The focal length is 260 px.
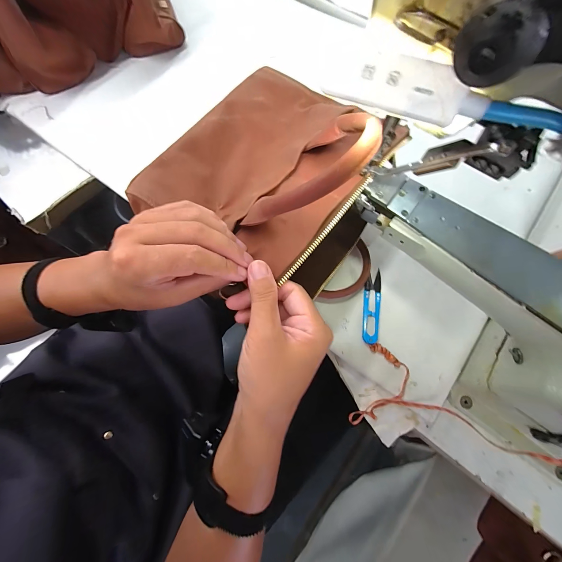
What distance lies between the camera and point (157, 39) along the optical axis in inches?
18.40

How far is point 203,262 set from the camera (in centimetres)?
19.3

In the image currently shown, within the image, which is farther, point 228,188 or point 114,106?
point 114,106

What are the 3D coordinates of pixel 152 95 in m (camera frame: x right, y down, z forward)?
(-0.243, -0.351, 0.487)

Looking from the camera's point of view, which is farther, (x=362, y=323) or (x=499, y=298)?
(x=362, y=323)

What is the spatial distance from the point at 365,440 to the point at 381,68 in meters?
0.984

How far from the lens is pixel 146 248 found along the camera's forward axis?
0.186 meters

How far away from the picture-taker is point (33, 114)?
1.466 feet

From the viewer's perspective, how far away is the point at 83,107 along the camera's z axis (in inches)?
18.33

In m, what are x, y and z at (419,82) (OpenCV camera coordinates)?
(0.068, -0.097, 0.126)

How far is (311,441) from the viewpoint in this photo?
44.0 centimetres

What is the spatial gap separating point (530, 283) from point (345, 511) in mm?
654

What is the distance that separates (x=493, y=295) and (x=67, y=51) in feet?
2.241

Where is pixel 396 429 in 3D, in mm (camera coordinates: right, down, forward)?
(144, 184, 325)

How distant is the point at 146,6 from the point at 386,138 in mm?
499

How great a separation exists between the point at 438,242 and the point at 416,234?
0.019m

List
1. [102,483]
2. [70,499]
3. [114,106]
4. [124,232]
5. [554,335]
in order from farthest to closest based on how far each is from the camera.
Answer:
[114,106] > [102,483] > [70,499] > [554,335] > [124,232]

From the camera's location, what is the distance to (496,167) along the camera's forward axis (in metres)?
0.189

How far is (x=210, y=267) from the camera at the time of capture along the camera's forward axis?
0.198 meters

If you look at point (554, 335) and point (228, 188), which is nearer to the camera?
point (554, 335)

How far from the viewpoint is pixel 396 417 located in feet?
1.079

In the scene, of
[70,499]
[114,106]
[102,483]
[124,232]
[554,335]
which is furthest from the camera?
[114,106]

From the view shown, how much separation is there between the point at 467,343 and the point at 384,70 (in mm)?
333
